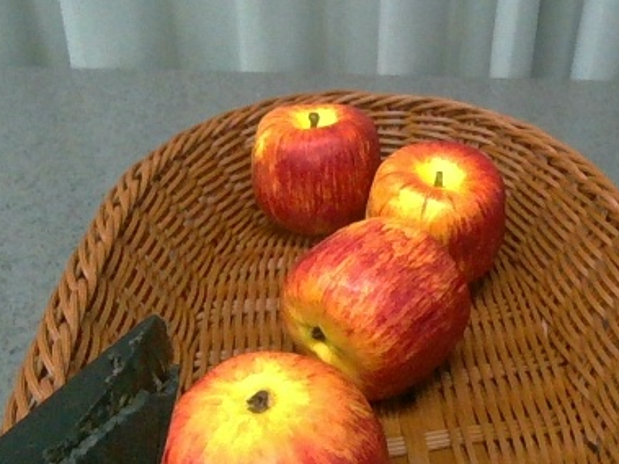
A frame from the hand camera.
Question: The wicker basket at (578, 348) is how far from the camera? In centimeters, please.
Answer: about 27.4 centimeters

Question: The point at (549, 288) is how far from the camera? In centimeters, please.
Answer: about 30.6 centimeters

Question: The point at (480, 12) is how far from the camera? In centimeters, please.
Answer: about 60.4 centimeters

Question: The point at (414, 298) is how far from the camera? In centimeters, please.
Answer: about 23.7 centimeters

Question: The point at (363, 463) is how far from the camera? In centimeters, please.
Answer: about 17.4 centimeters

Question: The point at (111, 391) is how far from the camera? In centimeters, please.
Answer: about 8.3 centimeters

